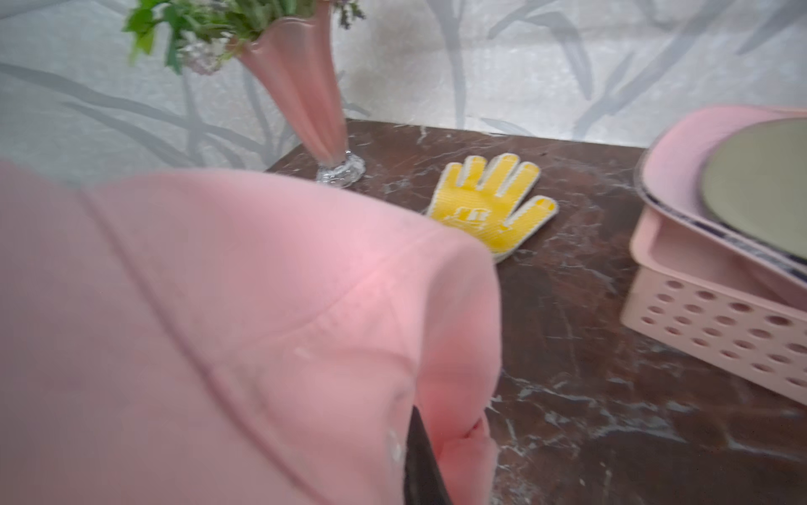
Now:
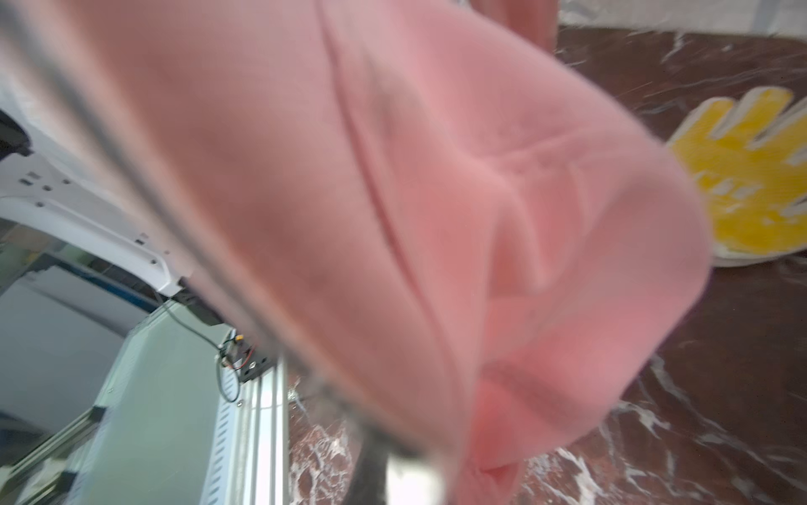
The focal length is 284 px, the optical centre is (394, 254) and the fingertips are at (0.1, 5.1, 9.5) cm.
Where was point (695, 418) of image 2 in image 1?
[512, 382]
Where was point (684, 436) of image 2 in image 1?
[511, 400]
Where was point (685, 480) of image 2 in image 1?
[523, 437]
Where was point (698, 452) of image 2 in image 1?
[522, 408]
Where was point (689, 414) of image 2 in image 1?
[508, 381]
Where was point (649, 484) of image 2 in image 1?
[506, 456]
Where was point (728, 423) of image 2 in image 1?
[528, 375]
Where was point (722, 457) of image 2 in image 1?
[534, 403]
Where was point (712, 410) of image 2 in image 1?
[518, 370]
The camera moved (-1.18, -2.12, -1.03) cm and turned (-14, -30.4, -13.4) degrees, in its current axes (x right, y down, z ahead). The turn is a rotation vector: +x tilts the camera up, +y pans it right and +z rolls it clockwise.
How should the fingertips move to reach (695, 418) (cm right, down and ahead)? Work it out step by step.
Same point in image 1: (512, 382)
Lens distortion: small, but non-square pixels can throw off triangulation
Depth by eye ≈ 19.3 cm
Right of the camera ≈ 20.6 cm
Down from the camera ≈ 10.4 cm
Offset = (right, down, depth) - fingertips = (20.6, 10.4, 19.3) - (0.1, 5.1, 9.5) = (20.5, 5.3, 9.8) cm
Between the fingers? no
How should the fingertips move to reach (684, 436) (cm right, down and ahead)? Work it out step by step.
Same point in image 1: (511, 400)
Lens distortion: small, but non-square pixels can throw off triangulation
Depth by eye ≈ 19.1 cm
Right of the camera ≈ 19.7 cm
Down from the camera ≈ 11.4 cm
Offset = (right, down, depth) - fingertips = (19.7, 11.4, 19.1) - (0.1, 5.1, 9.5) = (19.6, 6.3, 9.6) cm
Between the fingers? no
